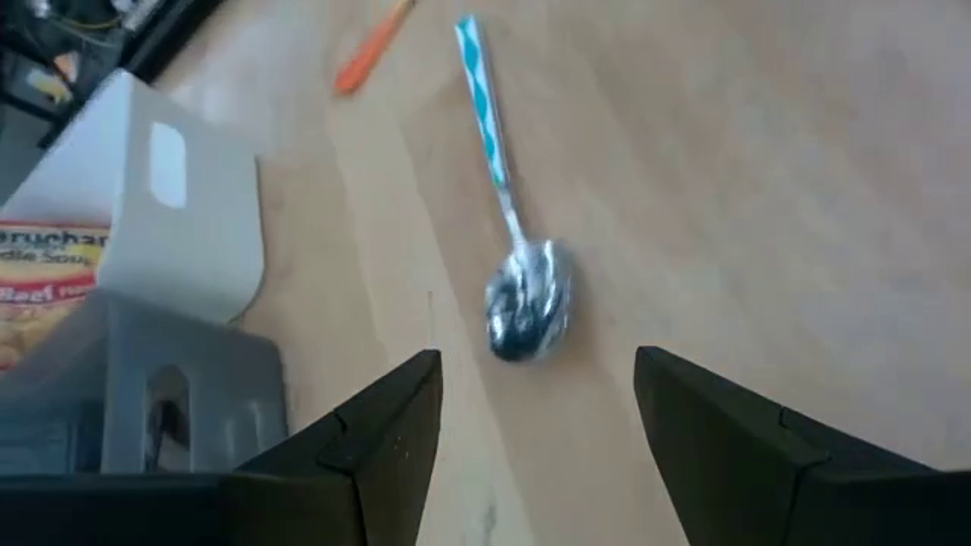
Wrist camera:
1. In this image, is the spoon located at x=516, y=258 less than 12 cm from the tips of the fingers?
yes
